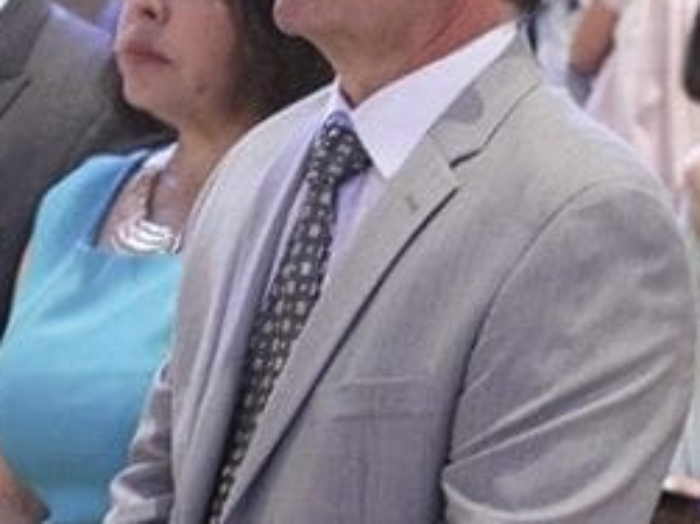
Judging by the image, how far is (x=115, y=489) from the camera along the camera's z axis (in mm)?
3456

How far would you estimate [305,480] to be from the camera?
3064 mm

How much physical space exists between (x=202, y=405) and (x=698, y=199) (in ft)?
11.0

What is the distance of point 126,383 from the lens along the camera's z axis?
379 centimetres

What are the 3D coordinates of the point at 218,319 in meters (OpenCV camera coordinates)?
(-0.12, 0.05, 3.26)

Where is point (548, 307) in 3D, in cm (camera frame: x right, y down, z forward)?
(16, 4, 301)

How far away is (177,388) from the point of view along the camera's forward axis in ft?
11.0

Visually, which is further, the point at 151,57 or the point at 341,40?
the point at 151,57

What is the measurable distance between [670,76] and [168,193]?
359 cm

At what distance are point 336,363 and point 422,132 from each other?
8.7 inches

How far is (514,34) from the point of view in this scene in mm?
3212

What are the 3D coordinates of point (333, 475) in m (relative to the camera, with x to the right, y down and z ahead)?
(-0.01, 0.18, 3.06)

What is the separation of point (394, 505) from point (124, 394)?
0.78 metres

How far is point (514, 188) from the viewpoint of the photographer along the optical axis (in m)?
3.06

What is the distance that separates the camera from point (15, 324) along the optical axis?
390cm

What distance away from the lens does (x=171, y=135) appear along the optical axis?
13.9 feet

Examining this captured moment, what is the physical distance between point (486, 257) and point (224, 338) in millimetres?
291

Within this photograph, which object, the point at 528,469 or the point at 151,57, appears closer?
the point at 528,469

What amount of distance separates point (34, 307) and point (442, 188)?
89cm

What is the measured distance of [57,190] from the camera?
13.2ft
